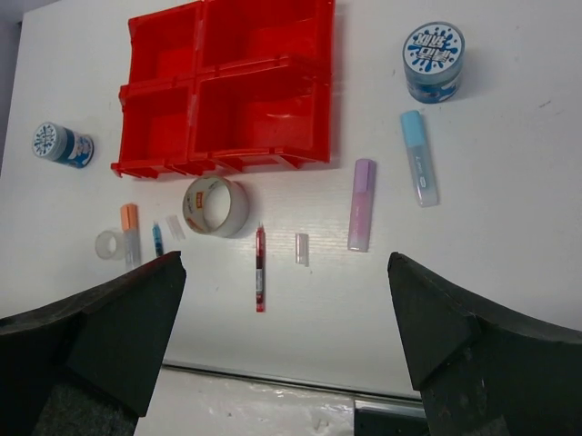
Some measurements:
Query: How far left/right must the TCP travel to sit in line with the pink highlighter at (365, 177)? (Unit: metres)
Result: right 0.087 meters
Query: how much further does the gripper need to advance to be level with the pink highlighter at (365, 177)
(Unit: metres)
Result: 0.244 meters
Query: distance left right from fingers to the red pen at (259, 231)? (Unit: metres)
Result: left 0.052 meters
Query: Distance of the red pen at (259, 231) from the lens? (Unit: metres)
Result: 0.506 meters
